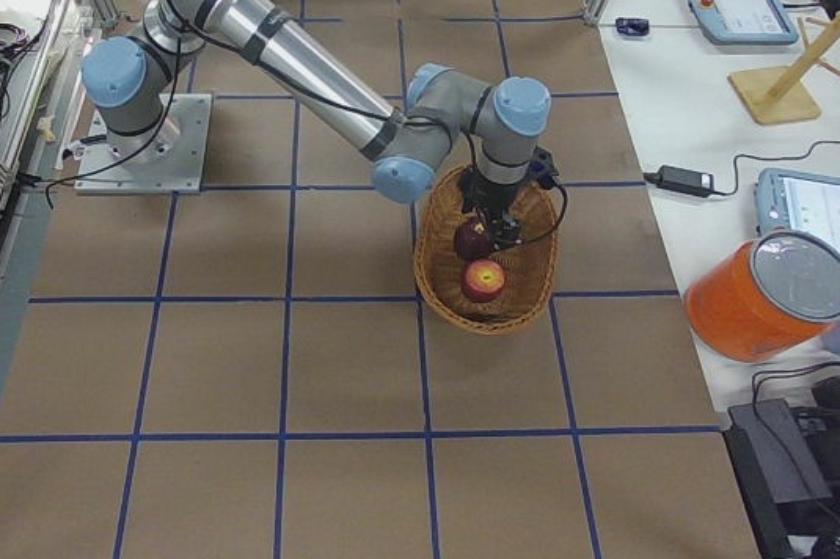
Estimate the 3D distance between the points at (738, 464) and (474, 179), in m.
0.618
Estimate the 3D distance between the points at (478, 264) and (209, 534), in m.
0.603
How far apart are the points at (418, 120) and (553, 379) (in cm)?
52.7
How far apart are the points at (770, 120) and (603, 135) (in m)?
0.447
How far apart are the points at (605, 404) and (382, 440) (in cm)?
37.8
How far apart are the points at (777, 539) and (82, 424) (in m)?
1.100
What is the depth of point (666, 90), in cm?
140.4
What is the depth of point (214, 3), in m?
0.698
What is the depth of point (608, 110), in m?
1.274
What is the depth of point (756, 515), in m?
0.883
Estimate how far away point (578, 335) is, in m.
1.027
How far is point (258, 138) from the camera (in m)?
1.248
